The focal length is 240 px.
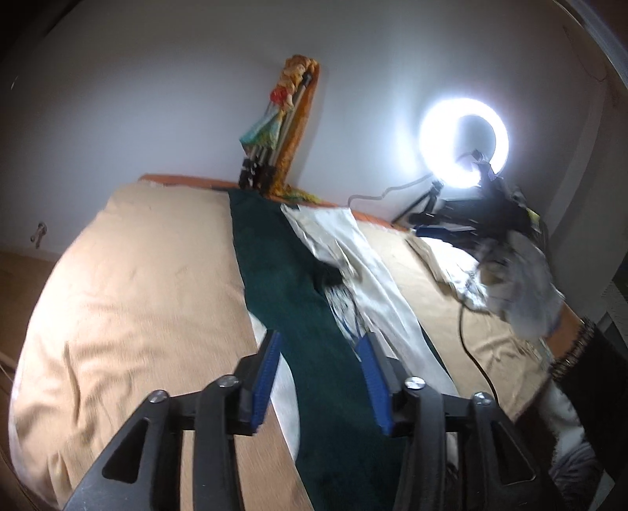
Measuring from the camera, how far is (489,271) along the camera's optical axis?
249 mm

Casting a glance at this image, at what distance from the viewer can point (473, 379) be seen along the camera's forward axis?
28.6cm

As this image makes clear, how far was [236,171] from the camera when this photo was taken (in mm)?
519

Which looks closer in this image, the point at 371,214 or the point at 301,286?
the point at 301,286

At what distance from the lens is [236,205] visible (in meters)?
0.417

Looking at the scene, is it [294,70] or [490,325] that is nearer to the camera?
[294,70]

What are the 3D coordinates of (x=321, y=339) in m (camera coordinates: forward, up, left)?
(0.258, -0.078, -0.005)

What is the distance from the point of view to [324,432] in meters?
0.174

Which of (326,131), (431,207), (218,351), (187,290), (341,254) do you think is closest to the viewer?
(218,351)

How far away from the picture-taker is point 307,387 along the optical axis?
206mm

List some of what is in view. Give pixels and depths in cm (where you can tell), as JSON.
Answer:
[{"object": "tan bed cover", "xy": [149, 283], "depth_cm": 22.4}, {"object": "black cable", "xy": [465, 349]}, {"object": "white garment", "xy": [361, 271], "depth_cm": 38.8}, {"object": "lit ring light", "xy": [463, 142]}, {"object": "long dark green cloth", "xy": [283, 271], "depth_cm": 32.8}]

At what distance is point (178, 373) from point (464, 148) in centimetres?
79.8

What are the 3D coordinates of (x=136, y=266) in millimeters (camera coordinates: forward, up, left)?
(232, 3, 220)

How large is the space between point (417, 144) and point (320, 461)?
0.702m

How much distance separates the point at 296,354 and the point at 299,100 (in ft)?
1.544

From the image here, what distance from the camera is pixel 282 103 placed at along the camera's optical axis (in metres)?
0.383

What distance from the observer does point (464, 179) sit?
1.879 ft

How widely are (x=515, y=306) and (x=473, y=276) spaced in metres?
0.366
